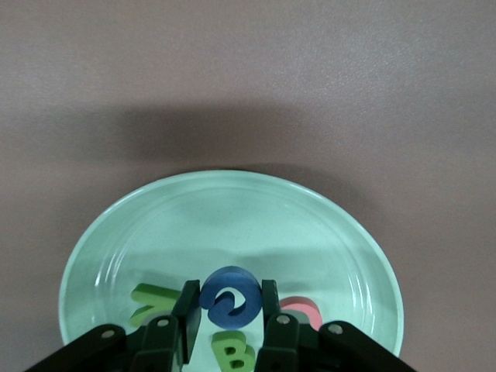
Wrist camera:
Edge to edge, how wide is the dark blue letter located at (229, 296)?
About 2.9 centimeters, judging by the image.
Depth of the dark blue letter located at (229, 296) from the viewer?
The dark blue letter located at (229, 296) sits about 15.0 centimeters away.
